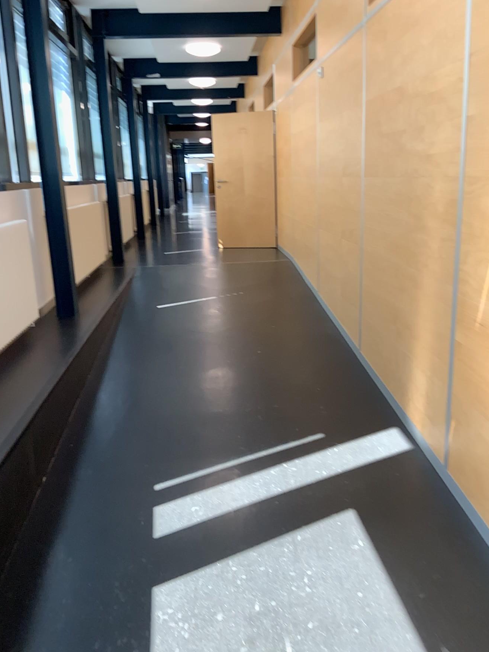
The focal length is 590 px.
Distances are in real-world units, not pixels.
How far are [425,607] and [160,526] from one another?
3.83 ft

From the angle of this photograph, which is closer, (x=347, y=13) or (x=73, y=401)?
(x=73, y=401)

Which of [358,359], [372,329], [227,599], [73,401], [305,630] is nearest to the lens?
[305,630]

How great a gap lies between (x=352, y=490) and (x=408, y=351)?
2.91 feet

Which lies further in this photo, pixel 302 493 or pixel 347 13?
pixel 347 13

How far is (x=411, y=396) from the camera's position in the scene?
3.34 meters

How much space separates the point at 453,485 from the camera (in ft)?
9.29

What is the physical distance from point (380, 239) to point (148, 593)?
98.8 inches

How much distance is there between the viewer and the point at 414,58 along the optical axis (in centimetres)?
306

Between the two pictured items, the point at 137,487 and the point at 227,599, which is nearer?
the point at 227,599

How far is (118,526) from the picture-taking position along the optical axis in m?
2.71

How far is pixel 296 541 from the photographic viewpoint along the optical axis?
259cm

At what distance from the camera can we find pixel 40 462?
9.78 feet

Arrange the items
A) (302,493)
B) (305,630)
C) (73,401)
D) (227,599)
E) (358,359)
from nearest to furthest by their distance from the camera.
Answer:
1. (305,630)
2. (227,599)
3. (302,493)
4. (73,401)
5. (358,359)

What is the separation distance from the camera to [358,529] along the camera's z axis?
104 inches

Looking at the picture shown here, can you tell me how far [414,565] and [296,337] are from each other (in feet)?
8.98

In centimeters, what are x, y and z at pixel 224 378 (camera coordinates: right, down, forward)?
(-14, 38, 422)

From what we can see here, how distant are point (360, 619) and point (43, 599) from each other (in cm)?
121

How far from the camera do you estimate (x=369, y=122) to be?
153 inches

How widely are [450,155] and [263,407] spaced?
6.22 ft

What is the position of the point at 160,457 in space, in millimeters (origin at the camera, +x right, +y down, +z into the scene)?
(-462, 720, 3260)

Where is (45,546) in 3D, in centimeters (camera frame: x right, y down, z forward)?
(-86, 96, 259)

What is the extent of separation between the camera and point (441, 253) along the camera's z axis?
2.81 m
